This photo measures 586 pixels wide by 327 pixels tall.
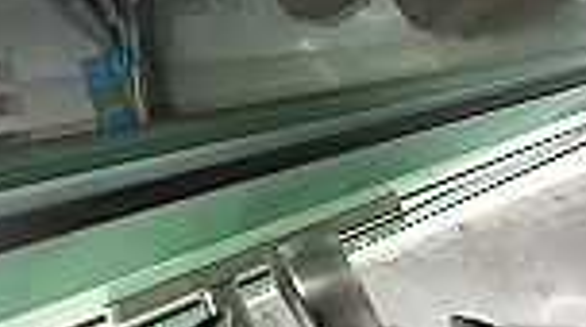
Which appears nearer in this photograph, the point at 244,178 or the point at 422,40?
the point at 244,178

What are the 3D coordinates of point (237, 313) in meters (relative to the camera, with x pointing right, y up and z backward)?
(-0.031, -0.082, -0.190)

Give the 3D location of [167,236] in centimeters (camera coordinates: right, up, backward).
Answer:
(-4.8, -2.8, -13.4)

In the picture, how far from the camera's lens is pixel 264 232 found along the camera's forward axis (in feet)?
0.58

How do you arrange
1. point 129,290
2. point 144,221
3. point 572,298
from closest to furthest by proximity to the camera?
point 144,221 → point 129,290 → point 572,298

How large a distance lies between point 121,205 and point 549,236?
1.24m

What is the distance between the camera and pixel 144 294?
167 mm

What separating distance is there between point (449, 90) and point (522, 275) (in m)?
1.24

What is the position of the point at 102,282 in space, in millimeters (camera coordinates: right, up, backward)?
(-76, -48, -138)

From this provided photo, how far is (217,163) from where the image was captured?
0.13 m

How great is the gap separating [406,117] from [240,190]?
82mm

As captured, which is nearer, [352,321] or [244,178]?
[244,178]

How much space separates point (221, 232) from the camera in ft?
0.51

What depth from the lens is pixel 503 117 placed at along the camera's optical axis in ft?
0.65

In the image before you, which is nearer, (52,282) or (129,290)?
(52,282)

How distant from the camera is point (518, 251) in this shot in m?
1.12

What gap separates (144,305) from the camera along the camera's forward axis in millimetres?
168

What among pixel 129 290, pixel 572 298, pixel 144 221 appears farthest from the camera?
pixel 572 298

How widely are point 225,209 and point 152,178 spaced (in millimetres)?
34

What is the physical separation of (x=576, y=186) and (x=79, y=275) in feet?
3.83

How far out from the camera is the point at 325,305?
177 millimetres

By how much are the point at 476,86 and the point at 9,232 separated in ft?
0.65

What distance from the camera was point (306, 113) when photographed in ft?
0.46
